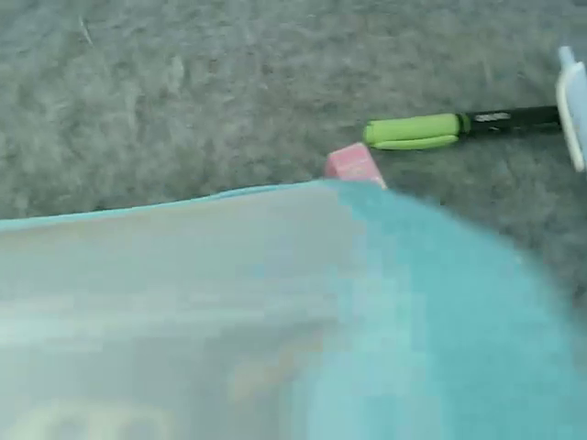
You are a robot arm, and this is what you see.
What is the distance between the camera and point column 224, row 128?
The camera is 0.209 m from point column 224, row 128.
